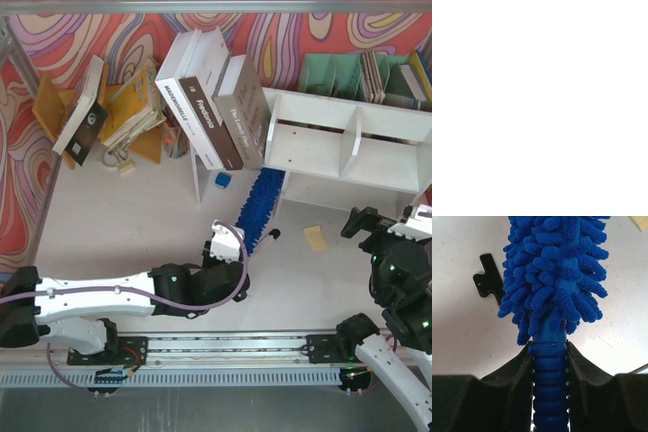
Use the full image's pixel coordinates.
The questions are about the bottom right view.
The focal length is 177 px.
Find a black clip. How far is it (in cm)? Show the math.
Position in the image: (489, 281)
Opposite edges: (475, 286), (500, 276)
Size in pixels = sqrt((500 - 475)^2 + (286 - 276)^2) = 27 px
True size: about 4.3 cm
Depth = focal length * true size / size in pixels = 177 * 4.3 / 27 = 28.2 cm
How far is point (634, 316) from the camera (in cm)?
31.3
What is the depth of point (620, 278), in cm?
31.8
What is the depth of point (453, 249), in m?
0.30
